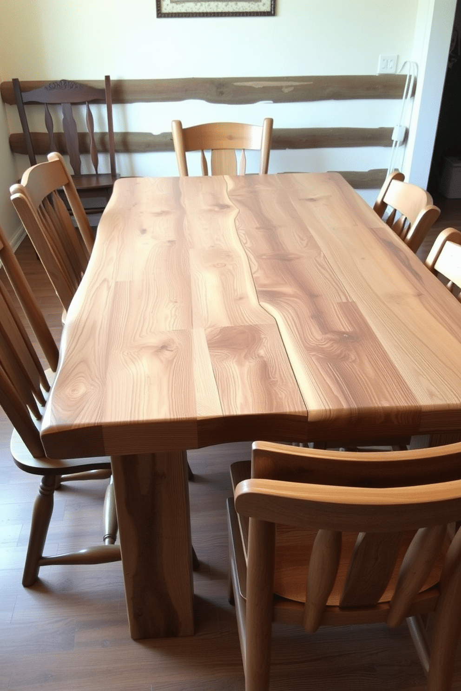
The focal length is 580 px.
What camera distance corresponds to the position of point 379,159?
3.78m

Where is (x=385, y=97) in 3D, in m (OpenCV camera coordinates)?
(0.96, -1.54, 3.58)

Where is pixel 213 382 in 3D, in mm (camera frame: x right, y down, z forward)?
(-30, 64, 988)

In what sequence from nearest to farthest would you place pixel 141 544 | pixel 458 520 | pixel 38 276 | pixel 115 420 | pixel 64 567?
pixel 458 520
pixel 115 420
pixel 141 544
pixel 64 567
pixel 38 276

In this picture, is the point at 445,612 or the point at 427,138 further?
the point at 427,138

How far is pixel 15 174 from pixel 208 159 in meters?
1.24

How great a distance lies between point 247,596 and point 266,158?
7.15 ft

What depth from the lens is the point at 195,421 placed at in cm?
90

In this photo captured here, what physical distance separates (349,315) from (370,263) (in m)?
0.31

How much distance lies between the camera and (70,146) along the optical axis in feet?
11.3

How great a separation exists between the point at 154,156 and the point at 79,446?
3.10m

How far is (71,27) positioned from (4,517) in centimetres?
285

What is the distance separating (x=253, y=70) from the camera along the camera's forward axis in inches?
137

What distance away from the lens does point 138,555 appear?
3.99 feet

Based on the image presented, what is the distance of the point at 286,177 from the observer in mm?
2258

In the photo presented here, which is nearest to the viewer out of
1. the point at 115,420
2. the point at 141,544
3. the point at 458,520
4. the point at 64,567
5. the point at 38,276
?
the point at 458,520

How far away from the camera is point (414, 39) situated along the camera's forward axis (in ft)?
11.4

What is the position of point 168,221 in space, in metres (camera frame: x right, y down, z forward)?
(-0.19, -0.39, 1.80)

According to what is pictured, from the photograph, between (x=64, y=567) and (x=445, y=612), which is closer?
(x=445, y=612)

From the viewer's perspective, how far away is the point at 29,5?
3.27m

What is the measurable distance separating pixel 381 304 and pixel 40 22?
3053mm

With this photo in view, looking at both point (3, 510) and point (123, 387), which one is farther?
point (3, 510)

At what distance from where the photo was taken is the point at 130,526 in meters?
1.17
